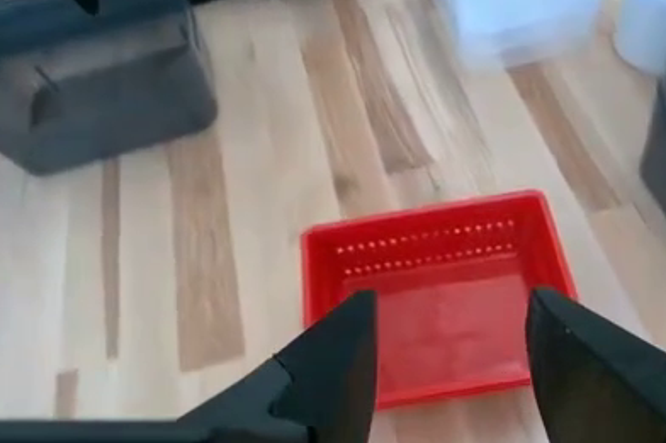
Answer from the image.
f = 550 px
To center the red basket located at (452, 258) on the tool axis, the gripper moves 0.026 metres to the right and 0.107 metres down.
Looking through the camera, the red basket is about 0.388 metres away.
